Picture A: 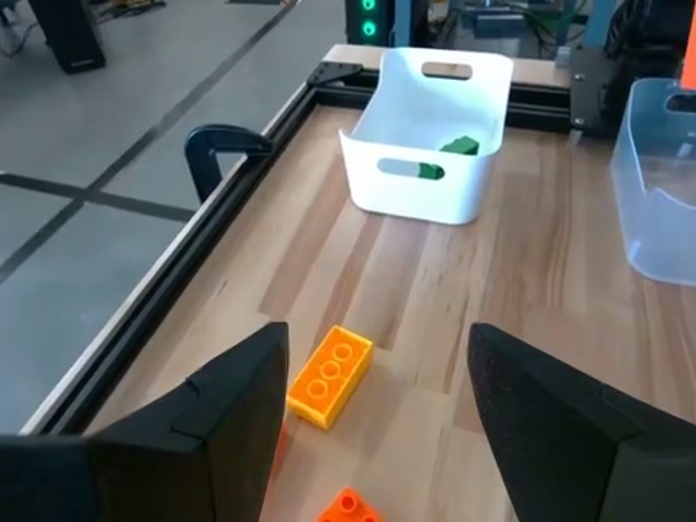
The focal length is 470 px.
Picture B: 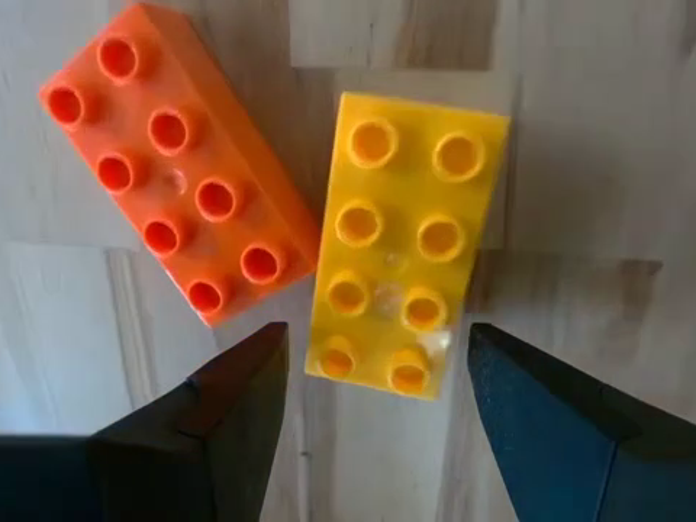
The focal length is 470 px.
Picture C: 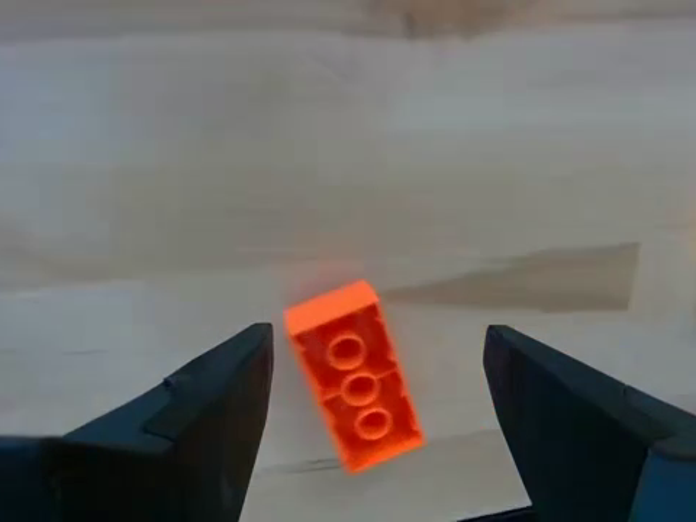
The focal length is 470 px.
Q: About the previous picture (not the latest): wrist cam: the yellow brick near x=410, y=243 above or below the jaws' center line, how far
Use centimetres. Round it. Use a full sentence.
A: In the end effector's frame, the yellow brick near x=410, y=243's up/down displacement from the approach line is 3 centimetres up.
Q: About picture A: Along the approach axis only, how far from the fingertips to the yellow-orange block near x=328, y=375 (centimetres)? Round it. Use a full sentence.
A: The axial distance from the jaws to the yellow-orange block near x=328, y=375 is 17 centimetres.
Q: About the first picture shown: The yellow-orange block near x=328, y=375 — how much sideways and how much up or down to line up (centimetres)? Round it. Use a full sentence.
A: You point straight at the yellow-orange block near x=328, y=375 after moving 2 centimetres left and 12 centimetres down.
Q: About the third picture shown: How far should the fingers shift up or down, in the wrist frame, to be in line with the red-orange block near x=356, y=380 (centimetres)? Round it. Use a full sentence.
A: Seen from the wrist camera, the red-orange block near x=356, y=380 sits off the gripper axis vertically, at 4 centimetres down.
